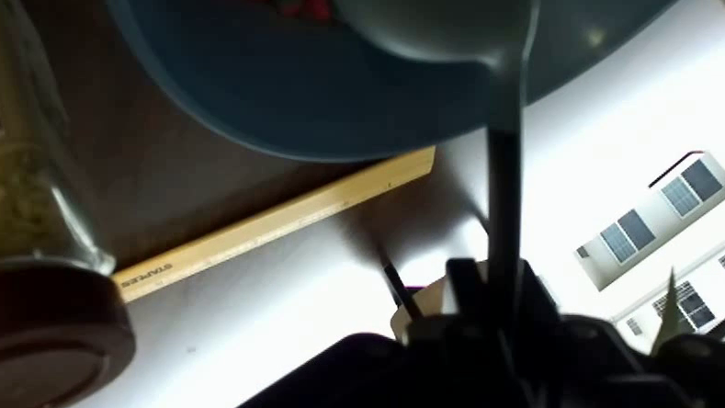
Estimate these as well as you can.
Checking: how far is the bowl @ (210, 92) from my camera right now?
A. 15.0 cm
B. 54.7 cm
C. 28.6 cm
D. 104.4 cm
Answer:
A
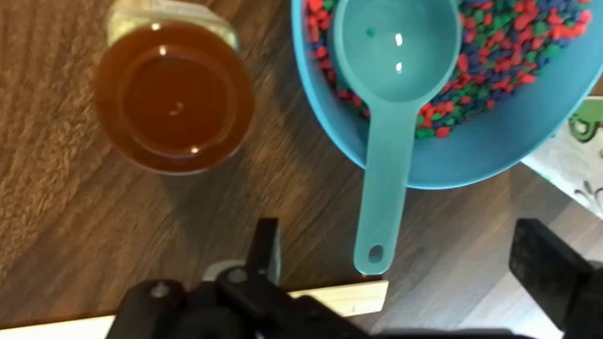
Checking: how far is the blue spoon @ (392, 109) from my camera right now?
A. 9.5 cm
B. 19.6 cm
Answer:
B
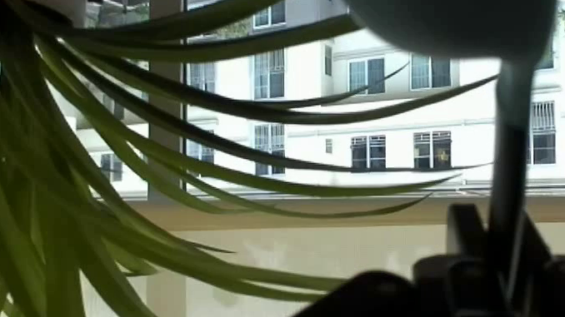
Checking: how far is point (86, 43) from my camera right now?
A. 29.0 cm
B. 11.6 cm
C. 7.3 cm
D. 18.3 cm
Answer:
A
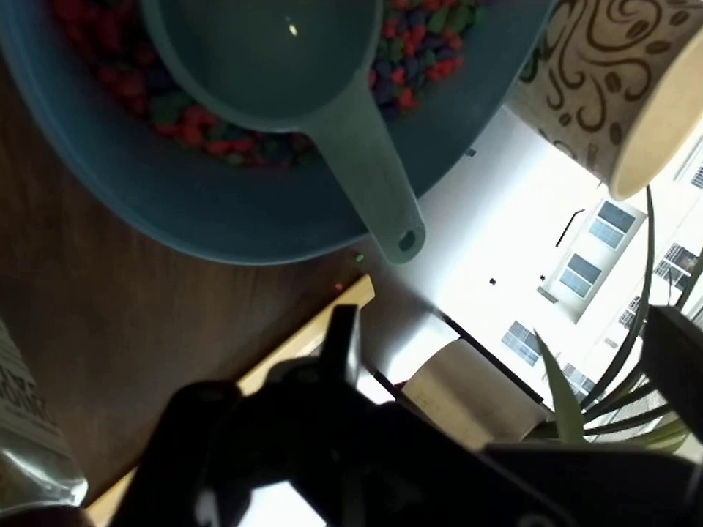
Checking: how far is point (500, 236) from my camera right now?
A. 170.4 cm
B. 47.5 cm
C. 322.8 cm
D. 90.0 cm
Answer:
B
